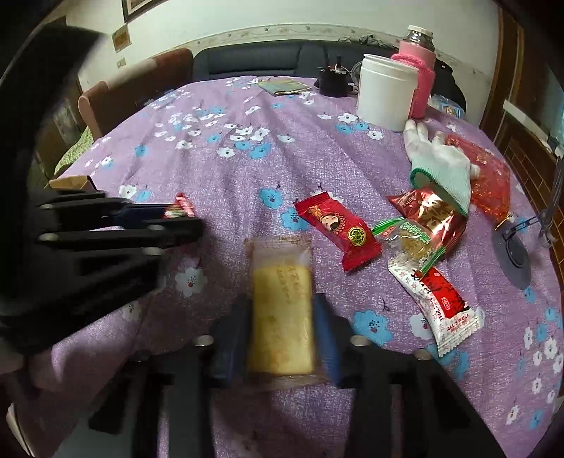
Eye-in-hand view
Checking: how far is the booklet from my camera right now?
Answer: Close to 36.6 cm.
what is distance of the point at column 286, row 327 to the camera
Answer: Roughly 11.0 cm from the viewpoint.
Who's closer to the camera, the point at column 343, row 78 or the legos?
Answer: I can't spot any legos.
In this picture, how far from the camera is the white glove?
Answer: The white glove sits about 17.7 cm away.
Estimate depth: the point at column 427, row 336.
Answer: Depth: 10.5 cm.
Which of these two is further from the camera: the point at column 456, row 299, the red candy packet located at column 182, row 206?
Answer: I think the red candy packet located at column 182, row 206.
